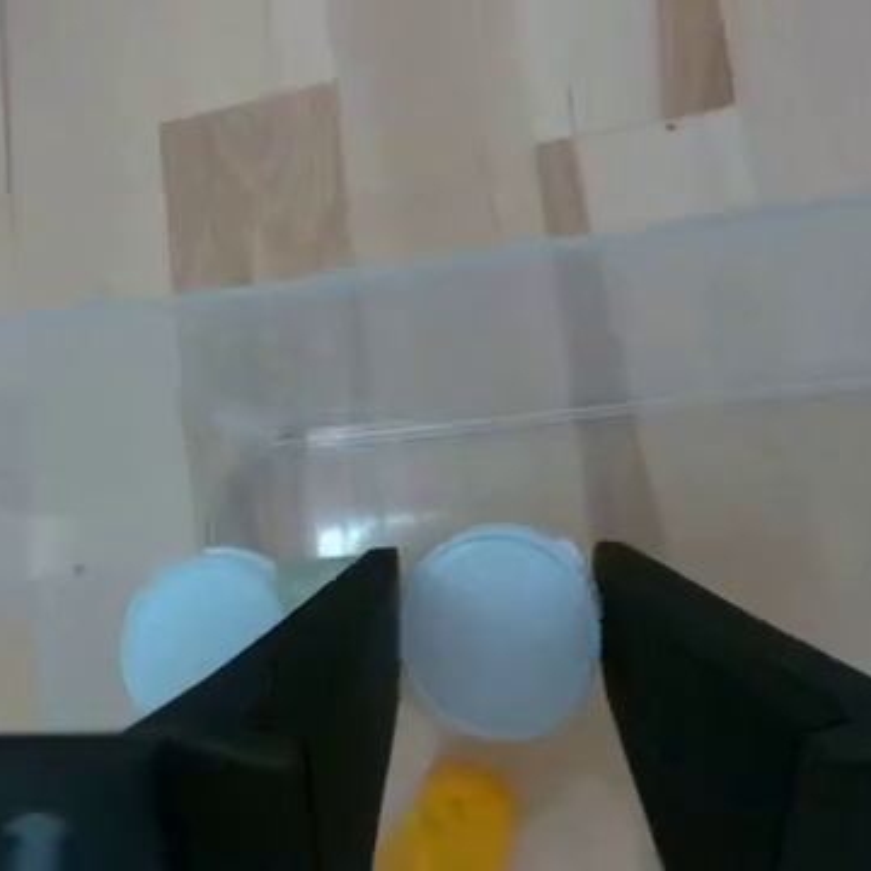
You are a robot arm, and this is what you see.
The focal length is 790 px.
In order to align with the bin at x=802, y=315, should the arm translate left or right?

Right.

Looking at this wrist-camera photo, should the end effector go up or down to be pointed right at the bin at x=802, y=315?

Up.

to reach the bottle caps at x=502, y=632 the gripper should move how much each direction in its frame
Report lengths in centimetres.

Right: 0.0 cm / down: 0.1 cm / back: 1.2 cm.

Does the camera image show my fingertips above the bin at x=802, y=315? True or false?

False.

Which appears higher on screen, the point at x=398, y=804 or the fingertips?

The fingertips.

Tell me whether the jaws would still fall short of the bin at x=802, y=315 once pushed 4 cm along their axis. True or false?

True.

